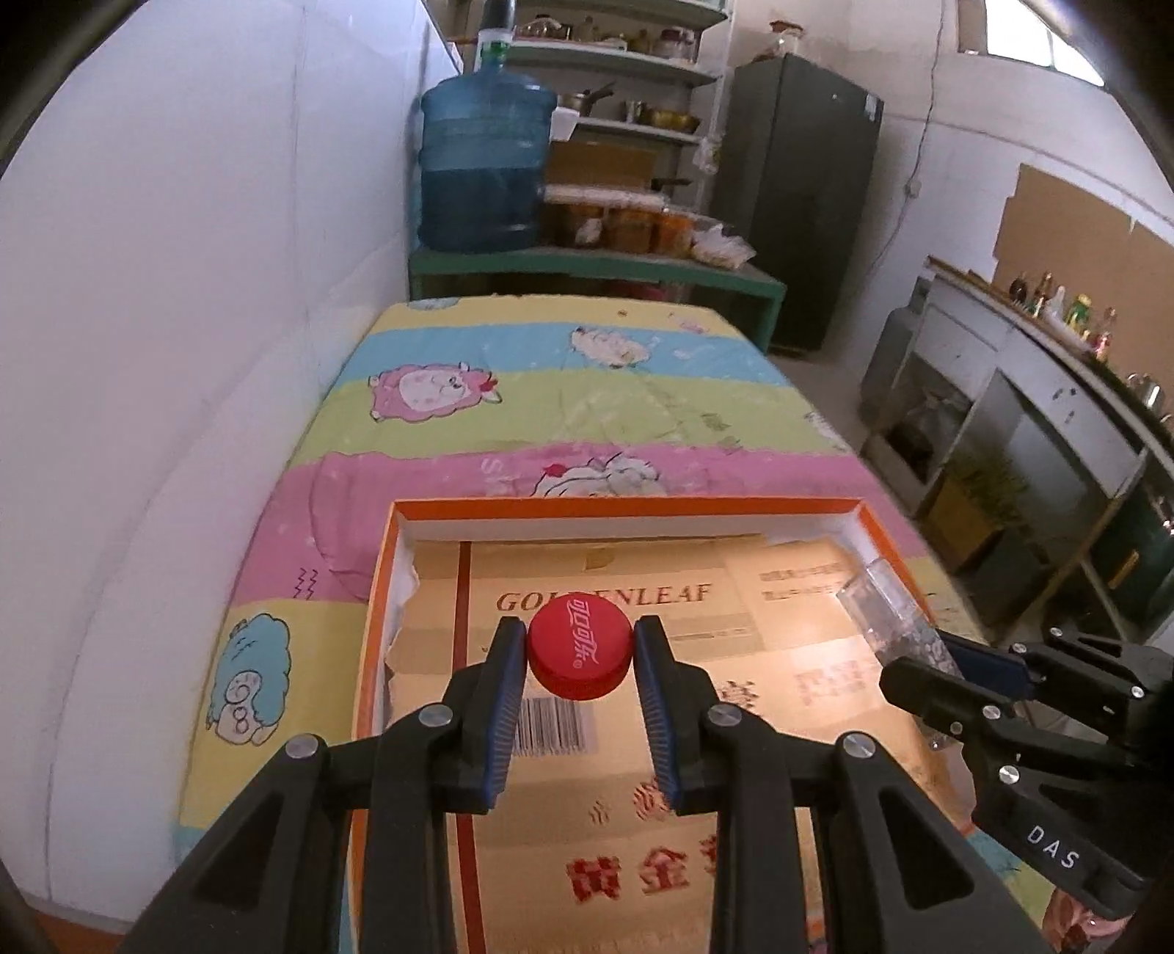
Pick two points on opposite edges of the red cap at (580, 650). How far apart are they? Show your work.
Real span ≈ 3.0 cm
Edges: (580, 592), (580, 699)
Apparent span = 699 − 592 = 107 px
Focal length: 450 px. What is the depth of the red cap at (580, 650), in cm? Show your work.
Distance from the camera = focal length × real span / apparent span = 450 × 3.0 / 107 = 12.6 cm
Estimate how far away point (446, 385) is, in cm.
38.0
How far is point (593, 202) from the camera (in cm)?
77.0
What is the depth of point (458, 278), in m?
0.833
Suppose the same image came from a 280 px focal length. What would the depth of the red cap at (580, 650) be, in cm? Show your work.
Distance from the camera = focal length × real span / apparent span = 280 × 3.0 / 107 = 7.9 cm
